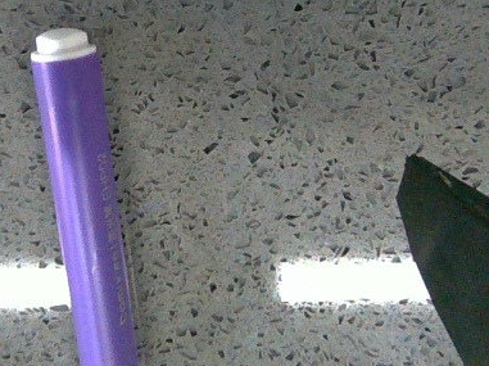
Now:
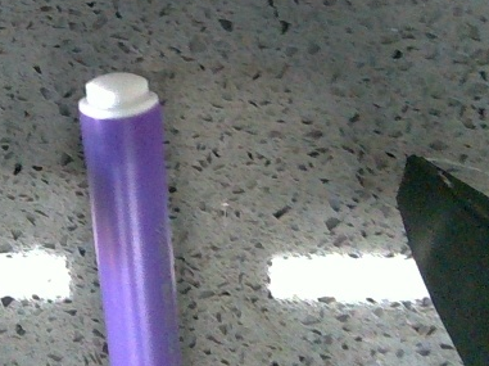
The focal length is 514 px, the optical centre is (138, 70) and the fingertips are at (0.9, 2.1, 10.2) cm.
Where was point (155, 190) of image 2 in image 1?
[96, 122]
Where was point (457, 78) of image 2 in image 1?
[349, 27]
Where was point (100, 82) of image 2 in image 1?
[47, 35]
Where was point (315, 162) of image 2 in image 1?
[235, 103]
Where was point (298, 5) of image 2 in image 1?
out of view
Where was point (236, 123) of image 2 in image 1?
[167, 71]
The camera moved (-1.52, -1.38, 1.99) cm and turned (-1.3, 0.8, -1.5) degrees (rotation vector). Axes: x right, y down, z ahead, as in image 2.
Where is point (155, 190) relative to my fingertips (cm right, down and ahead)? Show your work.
In image 1: (96, 122)
Lens distortion: small
With the camera's turn undone = (96, 122) rotated by (1.3, -0.8, 1.5) degrees = (88, 109)
Shift in y = 109 - 190 = -81 px
Pixels from centre = 109 - 70 = 39 px
Depth = (focal length * move down - pixels from centre * move ahead) / shift = (514 * (-1.38) - 39 * 1.99) / (-81) = (-709.32 - 77.61) / (-81) = -786.93 / (-81) = 9.7 cm
Right of the camera = (x - centre x) * depth / focal length = (155 - 138) * 9.7 / 514 = 0.3 cm
Down from the camera = (y - centre y) * depth / focal length = (190 - 70) * 9.7 / 514 = 2.3 cm
From the fingertips = (right, down, depth) - fingertips = (0.3, 2.3, 9.7) - (0.9, 2.1, 10.2) = (-0.6, 0.2, -0.5) cm
Between the fingers? yes
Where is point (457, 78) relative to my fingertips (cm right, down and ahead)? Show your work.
In image 1: (349, 27)
Lens distortion: small
With the camera's turn undone = (349, 27) rotated by (1.3, -0.8, 1.5) degrees = (342, 21)
Shift in x = 342 - 457 = -115 px
Pixels from centre = 342 - 138 = 204 px
Depth = (focal length * move right - pixels from centre * move ahead) / shift = (514 * (-1.52) - 204 * 1.99) / (-115) = (-781.28 - 405.96) / (-115) = -1187.24 / (-115) = 10.3 cm
Right of the camera = (x - centre x) * depth / focal length = (457 - 138) * 10.3 / 514 = 6.4 cm
Down from the camera = (y - centre y) * depth / focal length = (78 - 70) * 10.3 / 514 = 0.2 cm
From the fingertips = (right, down, depth) - fingertips = (6.4, 0.2, 10.3) - (0.9, 2.1, 10.2) = (5.5, -1.9, 0.1) cm
Between the fingers? no
